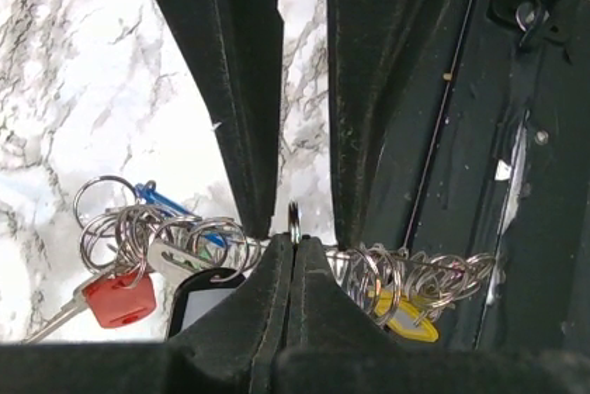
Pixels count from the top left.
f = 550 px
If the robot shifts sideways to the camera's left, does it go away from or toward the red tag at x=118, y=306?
toward
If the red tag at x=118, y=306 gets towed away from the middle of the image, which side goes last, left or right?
right
